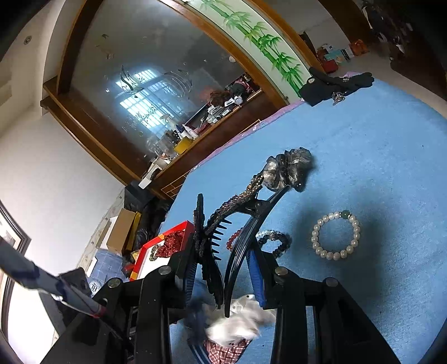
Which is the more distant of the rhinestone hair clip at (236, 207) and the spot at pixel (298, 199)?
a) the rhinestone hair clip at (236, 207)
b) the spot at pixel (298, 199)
b)
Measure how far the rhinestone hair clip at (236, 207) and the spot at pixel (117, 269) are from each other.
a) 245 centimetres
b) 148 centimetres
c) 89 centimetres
b)
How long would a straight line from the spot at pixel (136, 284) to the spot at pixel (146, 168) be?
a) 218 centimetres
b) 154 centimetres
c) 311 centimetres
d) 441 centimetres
b)
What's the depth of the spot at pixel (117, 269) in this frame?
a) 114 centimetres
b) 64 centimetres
a)
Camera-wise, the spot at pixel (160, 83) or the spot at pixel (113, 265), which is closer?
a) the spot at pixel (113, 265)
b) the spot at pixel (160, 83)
b)
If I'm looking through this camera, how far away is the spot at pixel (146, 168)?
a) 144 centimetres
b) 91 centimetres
a)
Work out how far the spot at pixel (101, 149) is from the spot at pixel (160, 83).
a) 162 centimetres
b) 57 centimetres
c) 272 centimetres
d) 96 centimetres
d)
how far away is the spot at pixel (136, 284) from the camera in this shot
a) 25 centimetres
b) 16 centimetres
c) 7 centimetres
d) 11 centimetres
c)
